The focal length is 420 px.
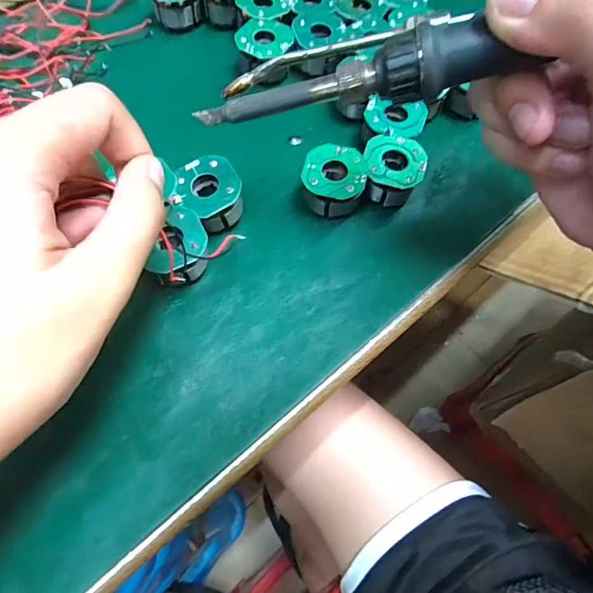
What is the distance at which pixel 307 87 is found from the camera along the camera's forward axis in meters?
0.144

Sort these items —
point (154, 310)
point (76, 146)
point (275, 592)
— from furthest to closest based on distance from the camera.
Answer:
point (275, 592), point (154, 310), point (76, 146)

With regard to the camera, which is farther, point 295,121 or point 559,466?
point 559,466

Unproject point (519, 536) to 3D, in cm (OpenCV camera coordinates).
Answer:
(17.9, 19.2, 34.0)

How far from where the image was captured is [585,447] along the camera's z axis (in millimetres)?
293

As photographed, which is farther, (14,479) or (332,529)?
(332,529)

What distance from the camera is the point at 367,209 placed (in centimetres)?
21.5

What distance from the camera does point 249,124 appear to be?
0.239m

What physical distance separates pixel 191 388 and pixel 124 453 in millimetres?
34

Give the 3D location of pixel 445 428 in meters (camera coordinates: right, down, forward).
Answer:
(0.316, 0.280, 0.900)

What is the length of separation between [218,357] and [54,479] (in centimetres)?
7.5

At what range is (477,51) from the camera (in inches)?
4.85

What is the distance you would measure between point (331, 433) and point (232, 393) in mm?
229

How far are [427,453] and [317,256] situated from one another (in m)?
0.259

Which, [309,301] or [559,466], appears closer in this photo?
[309,301]

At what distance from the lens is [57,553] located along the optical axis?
0.495ft

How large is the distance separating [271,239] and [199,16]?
0.539 feet

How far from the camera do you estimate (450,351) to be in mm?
1037

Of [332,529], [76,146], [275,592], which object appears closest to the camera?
[76,146]

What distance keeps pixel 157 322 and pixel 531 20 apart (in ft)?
0.545

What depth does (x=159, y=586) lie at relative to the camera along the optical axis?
505 mm

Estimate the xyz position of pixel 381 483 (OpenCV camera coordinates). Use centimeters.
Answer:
(7.4, 16.2, 36.6)

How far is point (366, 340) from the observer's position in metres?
0.184
